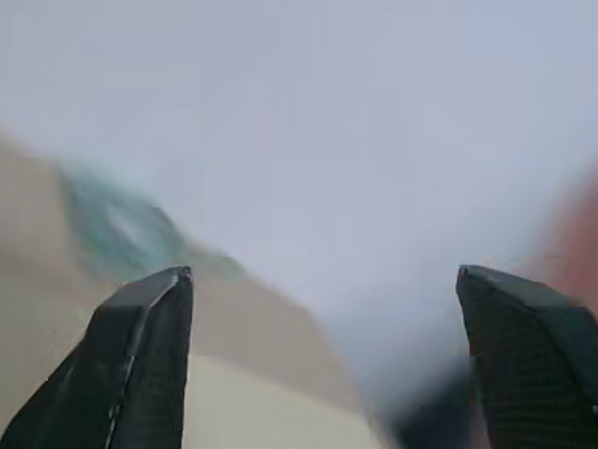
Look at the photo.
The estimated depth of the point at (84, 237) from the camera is 55.4 centimeters.
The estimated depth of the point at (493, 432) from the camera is 9.5 centimeters.
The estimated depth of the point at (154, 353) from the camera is 7.7 centimeters.
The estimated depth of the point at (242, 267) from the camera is 81.3 centimeters.
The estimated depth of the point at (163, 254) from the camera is 59.7 centimeters.
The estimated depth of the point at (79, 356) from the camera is 7.0 centimeters.
